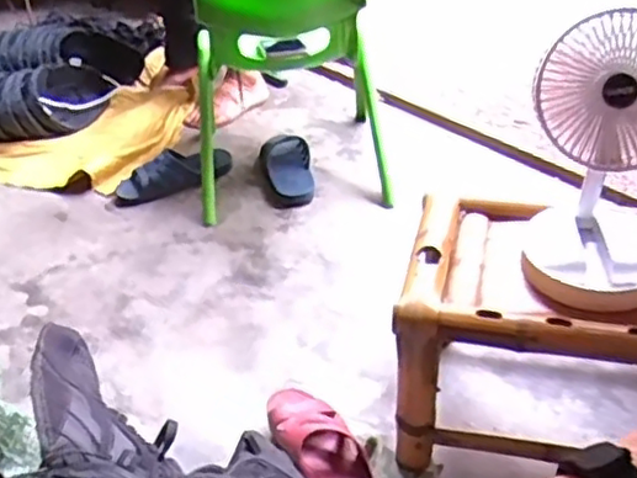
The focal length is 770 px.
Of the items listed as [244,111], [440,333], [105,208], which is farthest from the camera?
[244,111]

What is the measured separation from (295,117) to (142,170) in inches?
16.22

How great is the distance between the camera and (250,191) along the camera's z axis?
1560 mm

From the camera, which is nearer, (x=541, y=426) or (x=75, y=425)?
(x=75, y=425)

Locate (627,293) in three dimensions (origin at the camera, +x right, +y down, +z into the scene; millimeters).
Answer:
(331, 58, 843)

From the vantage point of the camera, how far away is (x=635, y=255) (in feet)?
2.952

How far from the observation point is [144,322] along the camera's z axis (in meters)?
1.254

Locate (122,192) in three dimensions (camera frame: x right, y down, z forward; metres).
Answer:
(-0.399, -0.094, 1.564)

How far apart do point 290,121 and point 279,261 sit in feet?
1.732

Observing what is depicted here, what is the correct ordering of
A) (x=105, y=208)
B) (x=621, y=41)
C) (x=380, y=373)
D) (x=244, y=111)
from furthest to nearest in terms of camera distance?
(x=244, y=111)
(x=105, y=208)
(x=380, y=373)
(x=621, y=41)

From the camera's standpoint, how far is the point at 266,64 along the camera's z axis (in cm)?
137.0

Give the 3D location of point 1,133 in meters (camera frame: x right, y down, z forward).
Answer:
(-0.718, -0.239, 1.726)

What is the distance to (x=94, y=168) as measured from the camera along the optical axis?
5.300 feet

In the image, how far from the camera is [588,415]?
1069 mm

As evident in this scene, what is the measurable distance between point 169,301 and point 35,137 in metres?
0.690

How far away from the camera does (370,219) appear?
143.9 centimetres

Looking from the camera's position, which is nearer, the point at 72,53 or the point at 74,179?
the point at 74,179

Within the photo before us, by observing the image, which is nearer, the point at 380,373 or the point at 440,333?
the point at 440,333

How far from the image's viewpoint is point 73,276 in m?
1.370

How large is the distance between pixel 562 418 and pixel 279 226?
623 mm

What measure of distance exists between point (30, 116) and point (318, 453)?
1.137 metres

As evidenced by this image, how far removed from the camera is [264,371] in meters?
1.163

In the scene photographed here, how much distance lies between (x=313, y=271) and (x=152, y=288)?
0.278 meters
